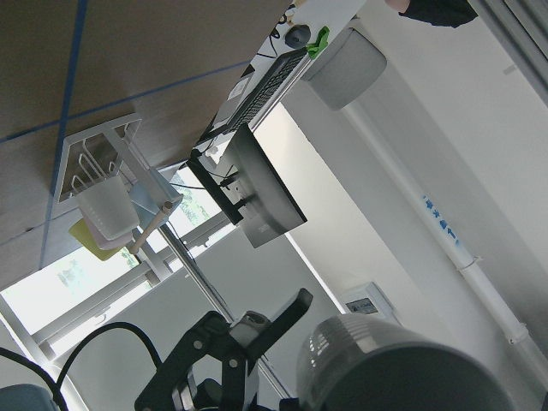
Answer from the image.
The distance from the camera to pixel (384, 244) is 243.2 cm.
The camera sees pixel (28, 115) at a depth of 49.3 cm.
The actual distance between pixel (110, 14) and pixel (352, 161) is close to 219.8 cm.
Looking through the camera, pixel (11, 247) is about 85.7 cm away.
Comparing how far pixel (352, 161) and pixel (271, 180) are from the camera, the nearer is pixel (271, 180).
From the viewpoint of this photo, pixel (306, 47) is 129.3 cm away.
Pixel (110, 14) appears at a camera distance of 43.2 cm.
